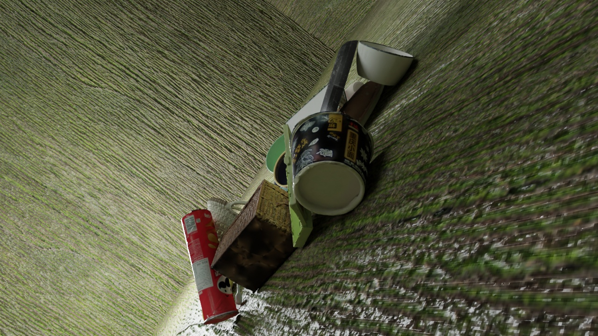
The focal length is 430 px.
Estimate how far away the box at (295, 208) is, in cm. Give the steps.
Edges: (287, 124), (300, 247)
Real span parallel to the image plane ≈ 22.2 cm
Span in pixels = √((300 − 287)² + (247 − 124)²) = 124 px
Distance from the camera = focal length × real span / span in pixels = 430 × 22.2 / 124 = 77.0 cm
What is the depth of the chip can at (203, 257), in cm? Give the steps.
Edges: (197, 209), (221, 321)
Real span parallel to the image plane ≈ 24.3 cm
Span in pixels = √((221 − 197)² + (321 − 209)²) = 115 px
Distance from the camera = focal length × real span / span in pixels = 430 × 24.3 / 115 = 90.9 cm
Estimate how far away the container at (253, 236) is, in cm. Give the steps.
Edges: (286, 192), (226, 276)
Real span parallel to the image plane ≈ 20.9 cm
Span in pixels = √((286 − 226)² + (276 − 192)²) = 103 px
Distance from the camera = focal length × real span / span in pixels = 430 × 20.9 / 103 = 87.3 cm
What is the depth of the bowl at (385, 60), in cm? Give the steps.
Edges: (357, 47), (410, 64)
Real span parallel to the image plane ≈ 11.6 cm
Span in pixels = √((410 − 357)² + (64 − 47)²) = 56 px
Distance from the camera = focal length × real span / span in pixels = 430 × 11.6 / 56 = 89.1 cm
